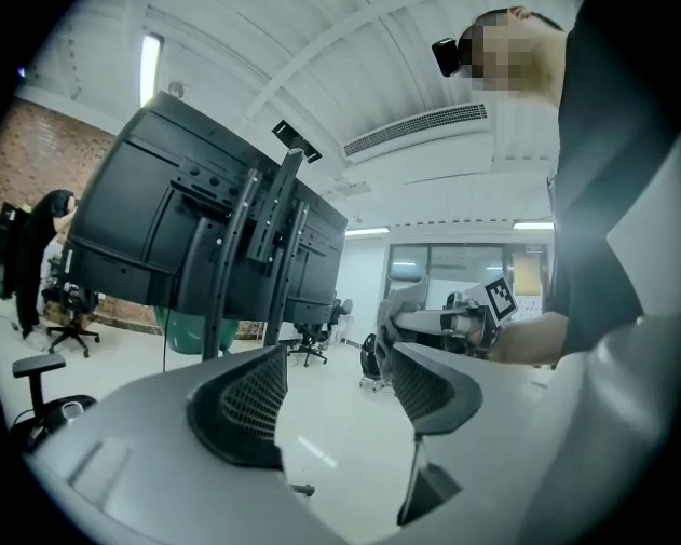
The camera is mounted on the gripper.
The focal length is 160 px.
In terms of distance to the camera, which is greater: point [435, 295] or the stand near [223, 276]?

Point [435, 295]

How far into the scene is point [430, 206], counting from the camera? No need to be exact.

9 ft

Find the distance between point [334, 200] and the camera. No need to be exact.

9 ft

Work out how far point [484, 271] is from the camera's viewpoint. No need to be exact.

9 ft

